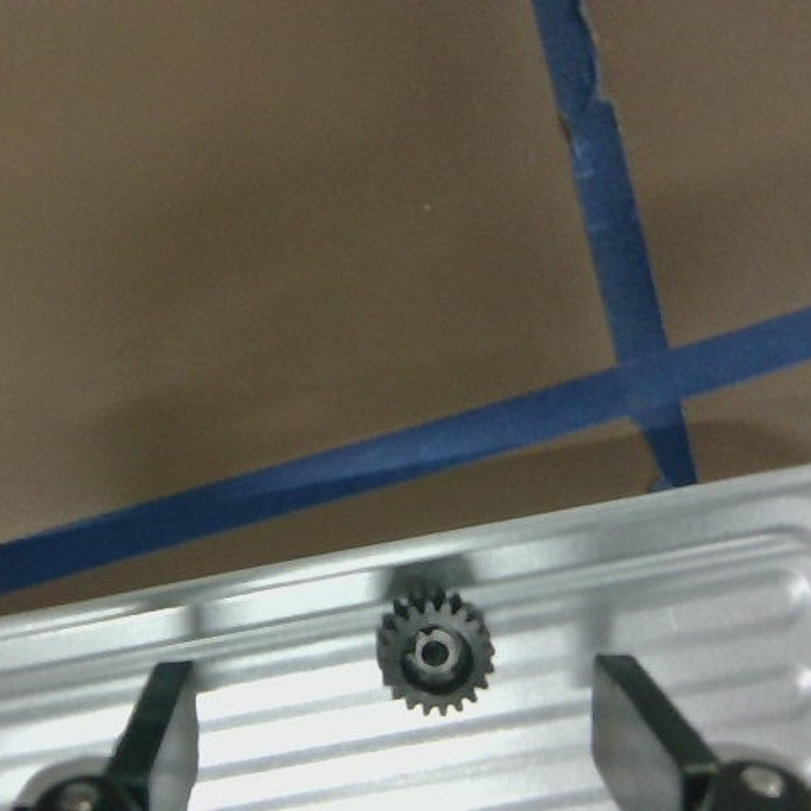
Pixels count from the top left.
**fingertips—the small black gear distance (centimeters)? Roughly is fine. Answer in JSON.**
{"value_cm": 2}

